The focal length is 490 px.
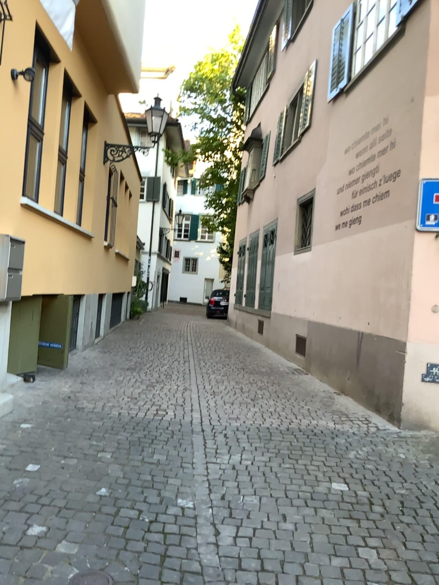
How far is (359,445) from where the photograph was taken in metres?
4.42

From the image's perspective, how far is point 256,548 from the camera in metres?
2.63

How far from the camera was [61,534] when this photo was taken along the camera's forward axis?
2490 mm

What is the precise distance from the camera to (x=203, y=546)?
8.51 ft

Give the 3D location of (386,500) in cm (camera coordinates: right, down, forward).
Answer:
(114, 145, 329)

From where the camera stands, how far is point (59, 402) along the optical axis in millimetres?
4969

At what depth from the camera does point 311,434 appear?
15.2ft

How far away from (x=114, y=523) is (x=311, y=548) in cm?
109

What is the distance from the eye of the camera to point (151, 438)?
13.6 ft

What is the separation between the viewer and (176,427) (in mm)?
4516

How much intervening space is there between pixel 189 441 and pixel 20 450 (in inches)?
53.8

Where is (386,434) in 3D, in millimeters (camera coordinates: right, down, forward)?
(1655, 1462, 4793)

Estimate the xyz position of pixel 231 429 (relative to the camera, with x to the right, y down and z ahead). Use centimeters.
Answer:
(12, 136, 459)

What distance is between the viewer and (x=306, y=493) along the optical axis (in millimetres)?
3322
